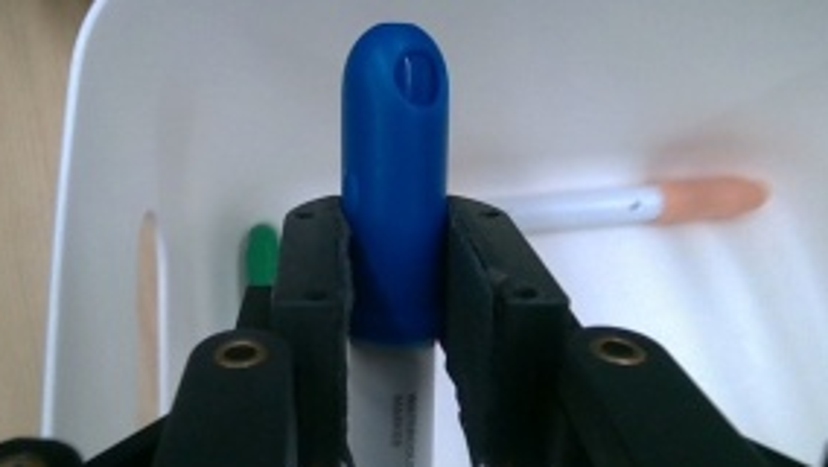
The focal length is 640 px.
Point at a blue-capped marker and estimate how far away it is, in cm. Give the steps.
Pixel: (395, 89)
Edges: (345, 183), (444, 183)
Apparent size = 444 − 345 = 99 px
True size ≈ 1.5 cm
Distance = focal length × true size / apparent size = 640 × 1.5 / 99 = 9.7 cm
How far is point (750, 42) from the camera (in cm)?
19.5
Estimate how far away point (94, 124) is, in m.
0.124
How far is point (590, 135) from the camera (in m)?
0.243
